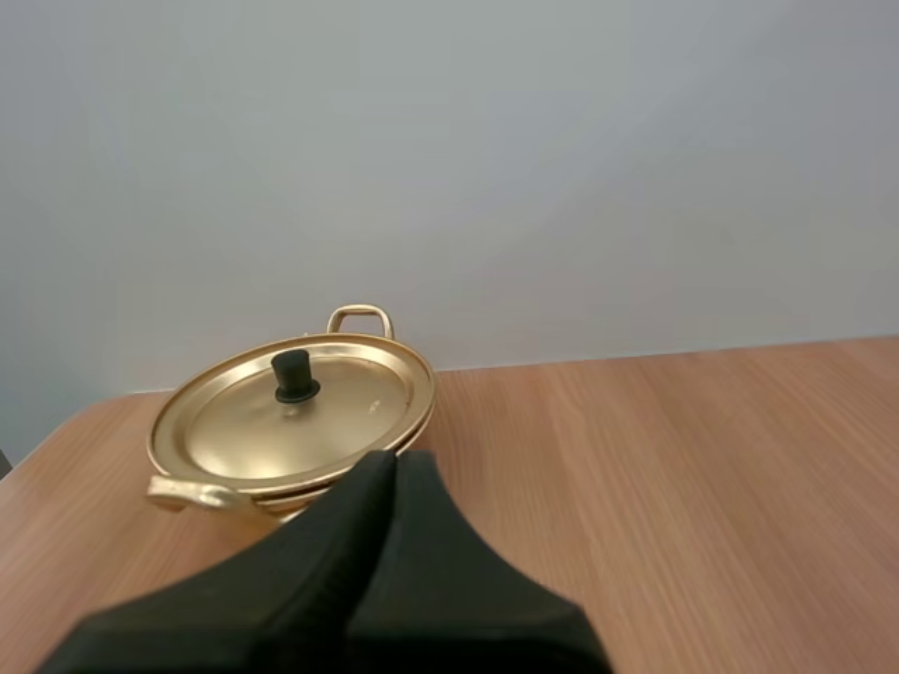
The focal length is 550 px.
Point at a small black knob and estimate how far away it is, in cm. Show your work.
Position in the image: (295, 375)
Opposite edges: (292, 350), (299, 402)
Size in the image = sqrt((299 - 292)^2 + (402 - 350)^2) = 52 px
Actual size: about 3.1 cm
Depth = focal length * actual size / size in the image = 550 * 3.1 / 52 = 32.8 cm
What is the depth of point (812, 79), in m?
0.389
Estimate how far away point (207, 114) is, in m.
0.397
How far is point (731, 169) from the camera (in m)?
0.418
